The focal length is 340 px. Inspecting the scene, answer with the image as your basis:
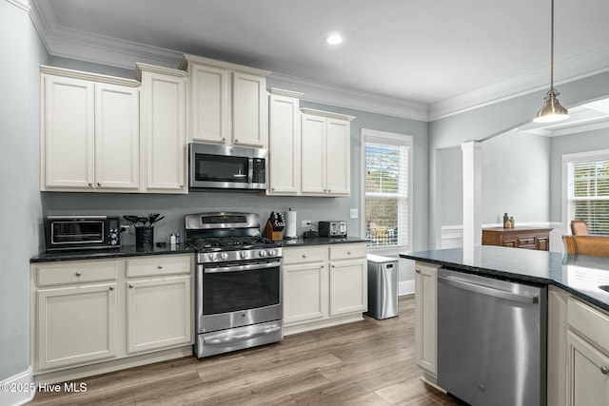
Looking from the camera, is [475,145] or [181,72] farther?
[475,145]

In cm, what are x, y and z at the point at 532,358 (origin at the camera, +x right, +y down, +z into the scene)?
(120, 82, 182)

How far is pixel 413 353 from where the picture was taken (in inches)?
123

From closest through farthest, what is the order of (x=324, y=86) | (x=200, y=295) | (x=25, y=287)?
(x=25, y=287)
(x=200, y=295)
(x=324, y=86)

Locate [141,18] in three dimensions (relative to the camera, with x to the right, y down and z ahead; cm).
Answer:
(-133, -151, 282)

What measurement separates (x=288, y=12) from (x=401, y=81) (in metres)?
1.99

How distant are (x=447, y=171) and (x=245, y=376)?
4308 millimetres

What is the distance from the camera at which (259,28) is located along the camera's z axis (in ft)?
9.78

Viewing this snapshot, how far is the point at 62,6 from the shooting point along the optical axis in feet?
8.71

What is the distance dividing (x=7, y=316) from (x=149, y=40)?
97.8 inches

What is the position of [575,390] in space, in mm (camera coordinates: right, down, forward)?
(1284, 889, 1635)

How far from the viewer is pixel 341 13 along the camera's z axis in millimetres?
2760

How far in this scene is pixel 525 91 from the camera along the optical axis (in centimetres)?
403

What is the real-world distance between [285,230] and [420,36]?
7.83ft

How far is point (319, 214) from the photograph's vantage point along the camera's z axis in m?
4.37

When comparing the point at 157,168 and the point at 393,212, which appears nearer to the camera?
the point at 157,168

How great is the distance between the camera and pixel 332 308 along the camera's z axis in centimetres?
372

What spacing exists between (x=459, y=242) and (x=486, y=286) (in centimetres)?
382

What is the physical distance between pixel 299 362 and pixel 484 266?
5.62 ft

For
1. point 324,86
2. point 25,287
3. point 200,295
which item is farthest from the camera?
point 324,86

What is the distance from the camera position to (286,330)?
3521mm

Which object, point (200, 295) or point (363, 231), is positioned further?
point (363, 231)

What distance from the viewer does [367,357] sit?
3.03 meters
